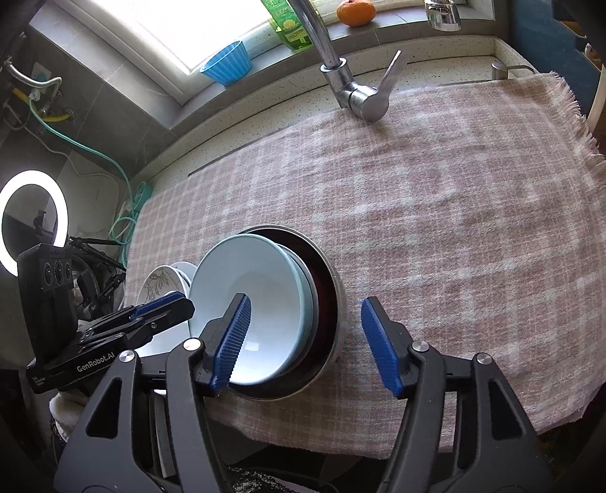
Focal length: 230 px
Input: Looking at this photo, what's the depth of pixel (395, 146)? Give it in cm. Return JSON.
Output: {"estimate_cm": 24.1}
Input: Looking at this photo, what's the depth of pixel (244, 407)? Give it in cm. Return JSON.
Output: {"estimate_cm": 22.0}
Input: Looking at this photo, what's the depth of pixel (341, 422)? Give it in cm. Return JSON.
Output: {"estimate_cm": 17.2}
